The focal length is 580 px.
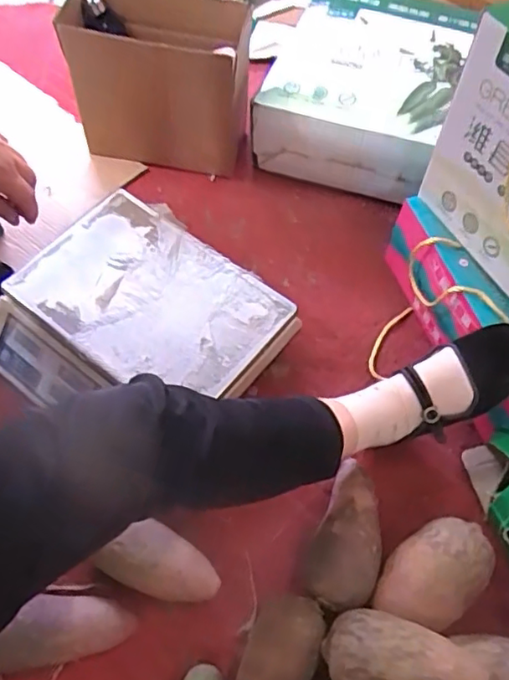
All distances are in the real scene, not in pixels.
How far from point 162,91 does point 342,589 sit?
0.756 meters

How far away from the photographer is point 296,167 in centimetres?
102.9

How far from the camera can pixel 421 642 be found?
1.874 feet

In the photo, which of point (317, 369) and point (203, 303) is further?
point (317, 369)

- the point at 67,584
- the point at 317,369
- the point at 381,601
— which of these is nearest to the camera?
the point at 381,601

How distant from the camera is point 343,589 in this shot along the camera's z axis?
2.083 ft

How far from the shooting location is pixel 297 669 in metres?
0.598

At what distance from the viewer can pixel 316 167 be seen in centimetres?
101.3

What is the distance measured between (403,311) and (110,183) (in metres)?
0.588

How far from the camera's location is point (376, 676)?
1.849ft

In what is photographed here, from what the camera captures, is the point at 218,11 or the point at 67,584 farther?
the point at 218,11

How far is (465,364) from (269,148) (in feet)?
1.767

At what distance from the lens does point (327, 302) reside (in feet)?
2.996

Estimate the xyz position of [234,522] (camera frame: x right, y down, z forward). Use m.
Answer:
(-0.025, 0.235, 0.745)

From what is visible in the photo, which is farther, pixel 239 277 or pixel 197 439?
pixel 239 277

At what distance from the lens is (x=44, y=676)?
0.656 metres

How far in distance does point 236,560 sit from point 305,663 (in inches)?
5.99

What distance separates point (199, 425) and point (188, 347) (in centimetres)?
25.9

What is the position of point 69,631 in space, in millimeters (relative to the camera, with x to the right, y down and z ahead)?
(-199, 314, 625)

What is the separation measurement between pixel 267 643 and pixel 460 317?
461 mm

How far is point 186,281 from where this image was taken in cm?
80.7

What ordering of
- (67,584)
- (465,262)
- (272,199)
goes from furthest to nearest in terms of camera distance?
(272,199) → (465,262) → (67,584)

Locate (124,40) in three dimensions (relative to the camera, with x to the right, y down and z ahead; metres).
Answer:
(-0.190, -0.437, 0.853)
